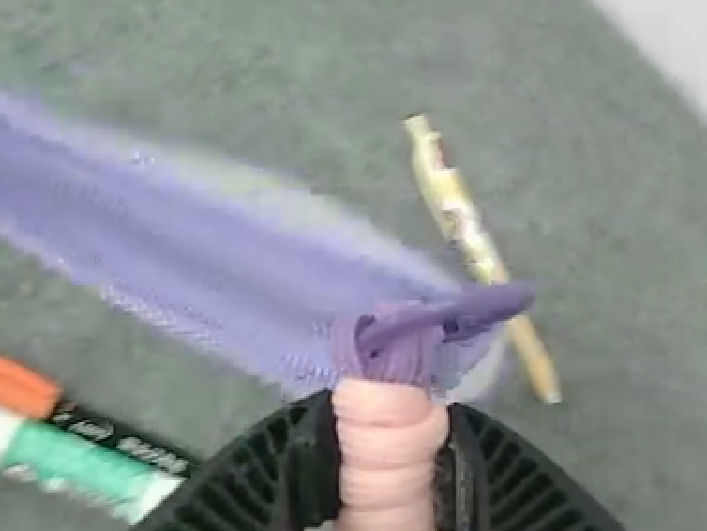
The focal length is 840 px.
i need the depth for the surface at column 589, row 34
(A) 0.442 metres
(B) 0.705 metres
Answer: A
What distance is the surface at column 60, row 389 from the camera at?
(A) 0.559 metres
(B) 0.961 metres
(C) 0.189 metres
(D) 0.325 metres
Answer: D
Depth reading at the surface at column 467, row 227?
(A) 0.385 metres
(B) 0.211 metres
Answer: A
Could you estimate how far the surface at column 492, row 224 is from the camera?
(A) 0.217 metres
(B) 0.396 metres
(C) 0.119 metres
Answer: B
